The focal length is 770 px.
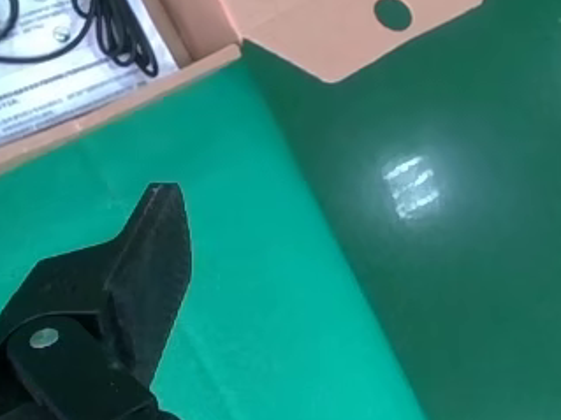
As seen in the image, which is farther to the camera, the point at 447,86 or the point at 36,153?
the point at 447,86

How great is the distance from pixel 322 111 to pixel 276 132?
0.04 m

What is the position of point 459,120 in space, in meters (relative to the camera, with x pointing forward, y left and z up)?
(0.536, -0.129, 0.064)

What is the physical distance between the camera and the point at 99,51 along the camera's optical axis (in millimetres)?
420

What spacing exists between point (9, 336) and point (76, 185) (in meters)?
0.31

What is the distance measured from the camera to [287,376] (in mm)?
447

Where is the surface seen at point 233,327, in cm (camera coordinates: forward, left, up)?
(43.7, 2.5, -6.5)

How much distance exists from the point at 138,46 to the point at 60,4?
0.145ft

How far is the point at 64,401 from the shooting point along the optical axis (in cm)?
9.4

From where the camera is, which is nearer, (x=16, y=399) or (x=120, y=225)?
(x=16, y=399)

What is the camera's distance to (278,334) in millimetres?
449

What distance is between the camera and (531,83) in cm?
57.3

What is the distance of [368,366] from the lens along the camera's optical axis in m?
0.47

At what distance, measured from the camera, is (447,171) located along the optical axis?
52.4cm

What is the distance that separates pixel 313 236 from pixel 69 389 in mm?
376

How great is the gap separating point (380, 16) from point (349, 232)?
13.5 cm

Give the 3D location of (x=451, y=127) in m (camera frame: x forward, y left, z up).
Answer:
(0.531, -0.121, 0.059)

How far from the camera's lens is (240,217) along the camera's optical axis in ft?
1.47

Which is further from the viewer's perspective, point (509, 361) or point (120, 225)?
point (509, 361)

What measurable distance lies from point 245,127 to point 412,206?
127mm

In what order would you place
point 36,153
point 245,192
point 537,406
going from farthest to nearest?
point 537,406 > point 245,192 > point 36,153

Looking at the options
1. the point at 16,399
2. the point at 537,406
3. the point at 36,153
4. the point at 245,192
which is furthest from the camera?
the point at 537,406

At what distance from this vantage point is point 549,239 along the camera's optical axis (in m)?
0.56
